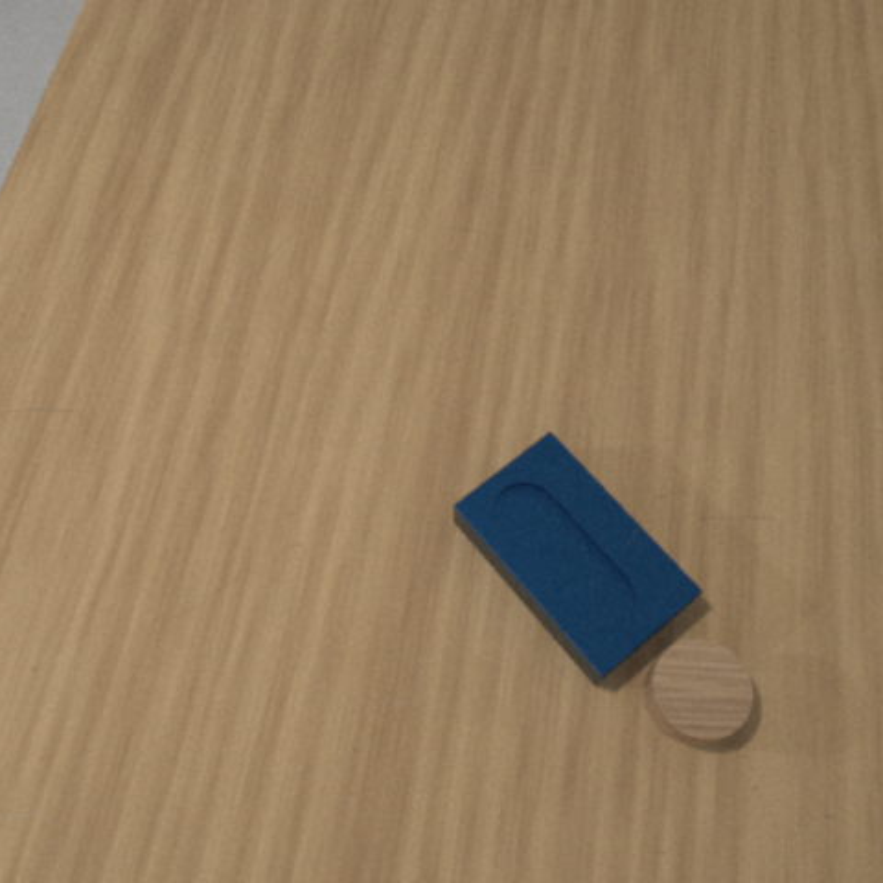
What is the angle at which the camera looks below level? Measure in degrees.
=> 66°
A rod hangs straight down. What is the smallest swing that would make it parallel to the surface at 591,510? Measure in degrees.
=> 90°
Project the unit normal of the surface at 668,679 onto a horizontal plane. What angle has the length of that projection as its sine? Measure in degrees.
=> 0°
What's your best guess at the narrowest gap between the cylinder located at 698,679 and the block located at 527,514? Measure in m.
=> 0.009 m
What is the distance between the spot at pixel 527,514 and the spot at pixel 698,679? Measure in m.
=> 0.104 m
